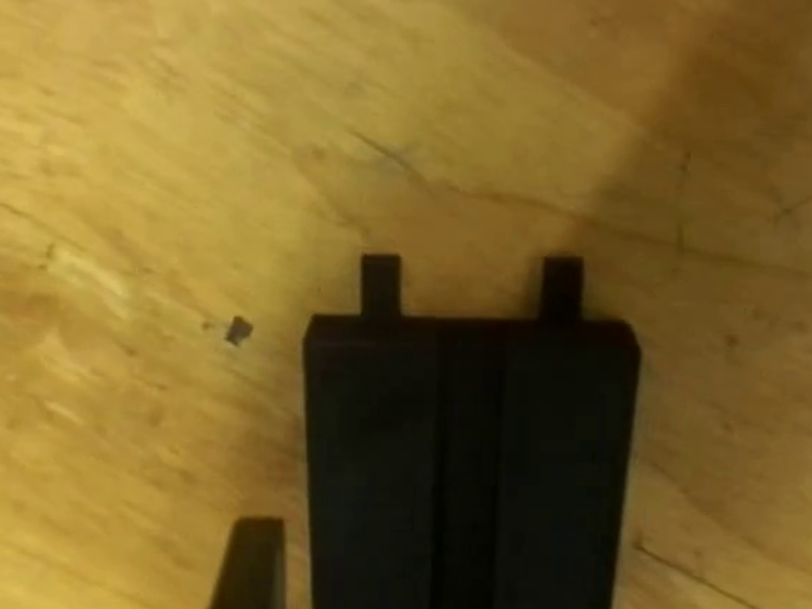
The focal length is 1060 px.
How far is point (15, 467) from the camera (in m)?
0.234
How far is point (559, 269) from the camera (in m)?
0.205
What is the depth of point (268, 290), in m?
0.212
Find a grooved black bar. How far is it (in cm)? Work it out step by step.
Location: (467, 535)
Endpoints: (308, 523), (621, 528)
Size in pixels = sqrt((621 - 308)**2 + (528 - 523)**2) = 313 px
True size ~ 6.3 cm
Depth = focal length * true size / size in pixels = 1060 * 6.3 / 313 = 21.3 cm
